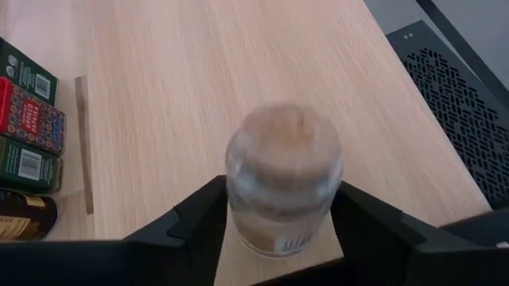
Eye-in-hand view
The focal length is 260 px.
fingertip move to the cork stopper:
right 0.1 cm / up 2.8 cm / back 2.3 cm
